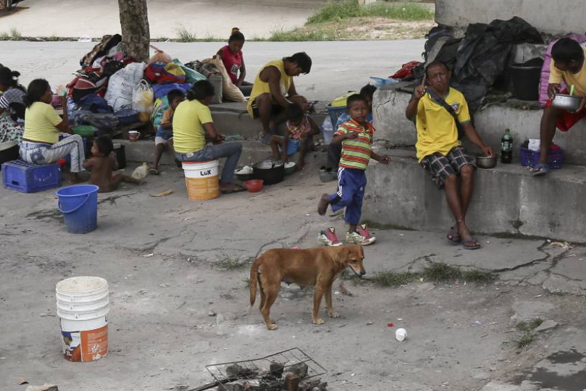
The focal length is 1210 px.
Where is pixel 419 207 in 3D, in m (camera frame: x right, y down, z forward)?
(1.10, 0.11, 10.40)

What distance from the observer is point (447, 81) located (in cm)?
978

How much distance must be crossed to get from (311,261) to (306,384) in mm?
1265

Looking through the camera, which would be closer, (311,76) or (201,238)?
(201,238)

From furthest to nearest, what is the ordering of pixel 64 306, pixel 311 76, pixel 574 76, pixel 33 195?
1. pixel 311 76
2. pixel 33 195
3. pixel 574 76
4. pixel 64 306

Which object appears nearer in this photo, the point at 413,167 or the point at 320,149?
the point at 413,167

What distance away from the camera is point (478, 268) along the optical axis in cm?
936

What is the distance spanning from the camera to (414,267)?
376 inches

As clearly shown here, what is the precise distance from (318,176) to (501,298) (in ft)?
12.5

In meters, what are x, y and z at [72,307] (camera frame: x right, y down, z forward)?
(-1.42, 0.72, 7.85)

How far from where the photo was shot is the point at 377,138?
10794mm

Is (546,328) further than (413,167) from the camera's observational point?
No

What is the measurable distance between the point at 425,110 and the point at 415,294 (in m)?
1.64

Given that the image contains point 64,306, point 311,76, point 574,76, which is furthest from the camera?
point 311,76

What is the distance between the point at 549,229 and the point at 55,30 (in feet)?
58.6

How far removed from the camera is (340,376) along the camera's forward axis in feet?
24.9

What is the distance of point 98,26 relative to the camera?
25701mm

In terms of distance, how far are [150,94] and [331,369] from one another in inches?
278

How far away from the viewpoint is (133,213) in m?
11.7

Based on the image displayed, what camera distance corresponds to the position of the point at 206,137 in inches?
473

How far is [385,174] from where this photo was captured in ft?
34.2

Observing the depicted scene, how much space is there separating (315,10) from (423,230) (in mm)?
16215

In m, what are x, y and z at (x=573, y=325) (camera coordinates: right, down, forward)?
(1.89, 0.88, 8.08)
